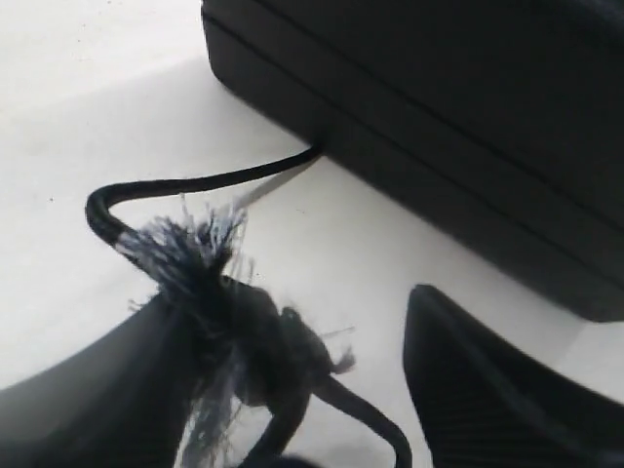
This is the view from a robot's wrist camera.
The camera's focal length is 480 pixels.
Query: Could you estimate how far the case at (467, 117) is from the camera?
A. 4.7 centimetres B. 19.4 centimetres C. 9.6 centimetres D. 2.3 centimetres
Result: B
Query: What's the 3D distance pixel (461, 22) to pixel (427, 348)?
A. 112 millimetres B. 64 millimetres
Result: A
